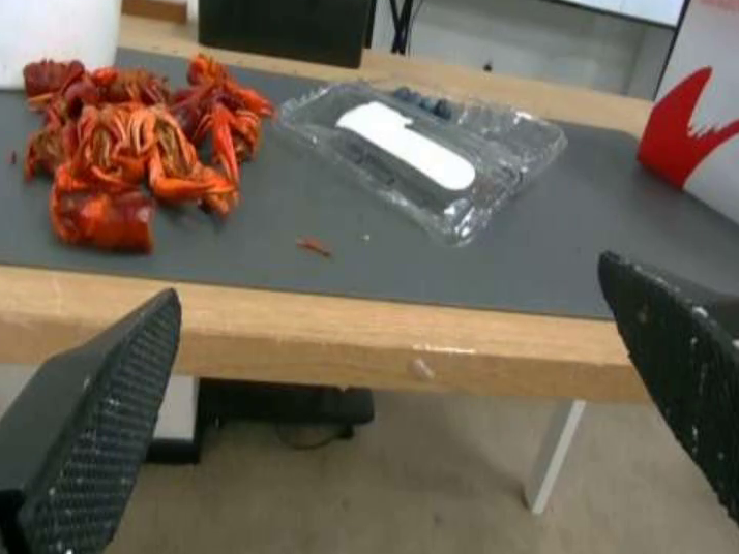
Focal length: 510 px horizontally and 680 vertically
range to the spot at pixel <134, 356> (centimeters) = 9.5
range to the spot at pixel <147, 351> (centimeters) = 10.0
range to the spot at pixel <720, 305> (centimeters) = 9.2
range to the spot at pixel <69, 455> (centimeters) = 7.3
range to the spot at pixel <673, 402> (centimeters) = 9.8
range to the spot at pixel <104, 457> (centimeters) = 8.3
